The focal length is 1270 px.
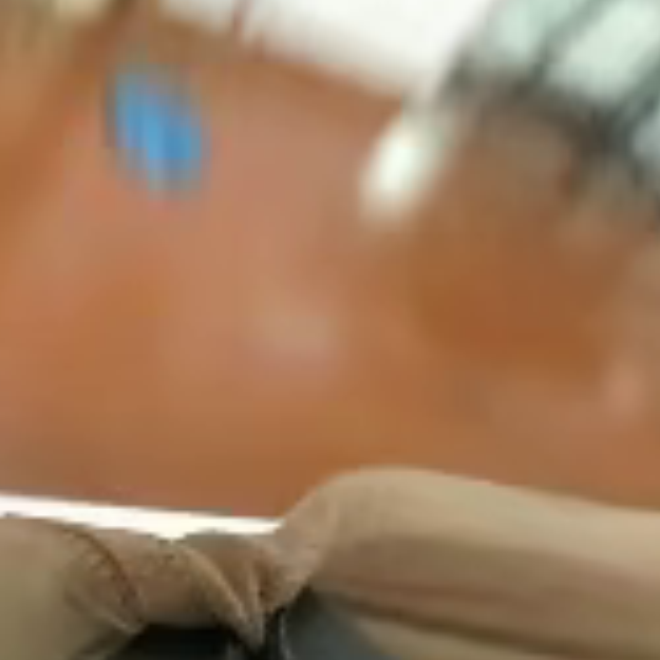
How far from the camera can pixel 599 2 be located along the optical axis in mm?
3949

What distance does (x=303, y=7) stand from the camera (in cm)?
357.7

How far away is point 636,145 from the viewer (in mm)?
4412

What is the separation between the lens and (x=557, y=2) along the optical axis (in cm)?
390.5

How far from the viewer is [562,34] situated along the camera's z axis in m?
3.993

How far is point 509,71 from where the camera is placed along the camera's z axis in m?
4.027
